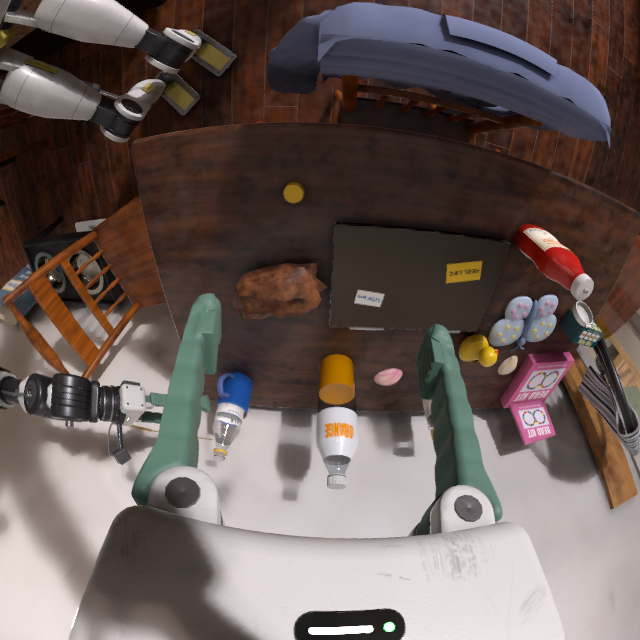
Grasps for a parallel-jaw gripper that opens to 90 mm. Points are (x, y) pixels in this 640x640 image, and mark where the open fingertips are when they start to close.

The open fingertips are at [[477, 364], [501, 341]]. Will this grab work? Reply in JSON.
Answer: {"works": true}

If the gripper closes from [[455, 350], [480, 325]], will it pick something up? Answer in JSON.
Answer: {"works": false, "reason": "misses"}

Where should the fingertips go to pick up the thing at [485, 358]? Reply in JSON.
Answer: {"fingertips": [[476, 363], [499, 340]]}

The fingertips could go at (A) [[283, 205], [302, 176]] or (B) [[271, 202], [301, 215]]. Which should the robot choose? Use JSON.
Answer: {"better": "A", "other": "misses"}

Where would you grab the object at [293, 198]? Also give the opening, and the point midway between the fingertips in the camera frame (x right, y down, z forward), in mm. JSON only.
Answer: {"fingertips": [[278, 185], [309, 197]], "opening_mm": 53, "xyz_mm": [-40, -198, 428]}

